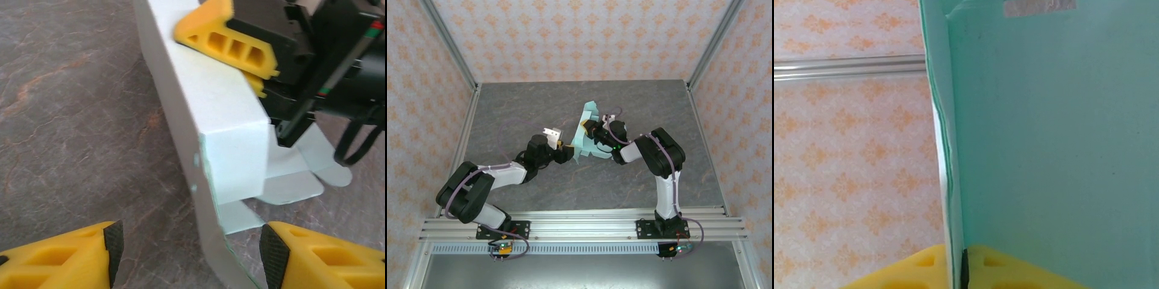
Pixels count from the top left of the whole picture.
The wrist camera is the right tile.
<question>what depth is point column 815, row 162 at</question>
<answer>~68.6 cm</answer>
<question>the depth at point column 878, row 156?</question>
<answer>~70.3 cm</answer>
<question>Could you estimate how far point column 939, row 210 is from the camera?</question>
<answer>~69.2 cm</answer>
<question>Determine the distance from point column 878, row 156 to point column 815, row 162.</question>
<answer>~12.9 cm</answer>
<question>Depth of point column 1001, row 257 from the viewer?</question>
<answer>~8.2 cm</answer>
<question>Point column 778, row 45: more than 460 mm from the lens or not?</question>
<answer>Yes</answer>
